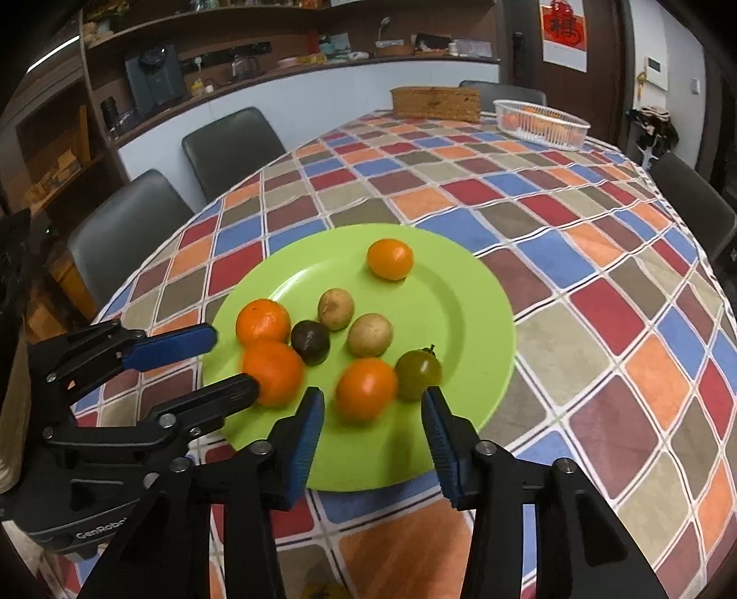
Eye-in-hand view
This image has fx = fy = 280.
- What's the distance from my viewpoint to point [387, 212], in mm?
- 307mm
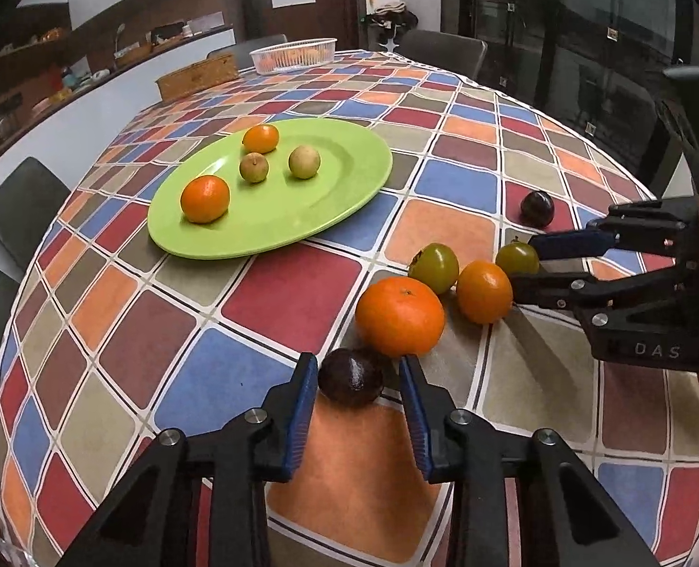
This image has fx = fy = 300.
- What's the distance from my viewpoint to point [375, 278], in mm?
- 172mm
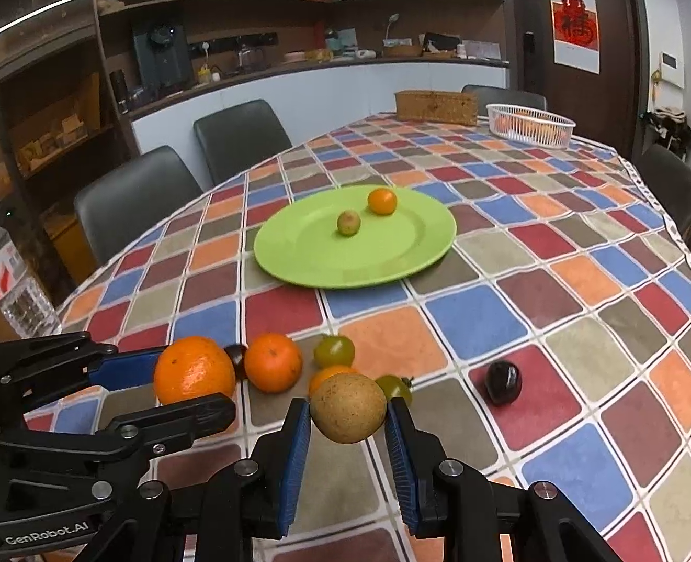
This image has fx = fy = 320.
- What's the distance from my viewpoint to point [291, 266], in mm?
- 308mm
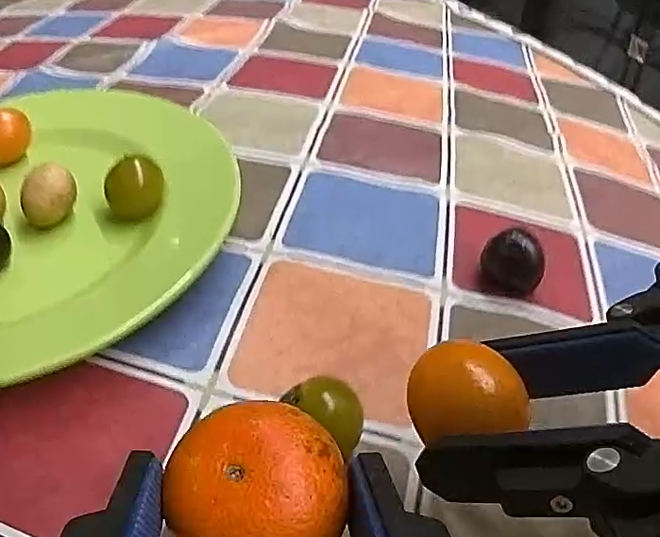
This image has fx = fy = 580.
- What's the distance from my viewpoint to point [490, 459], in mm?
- 123mm
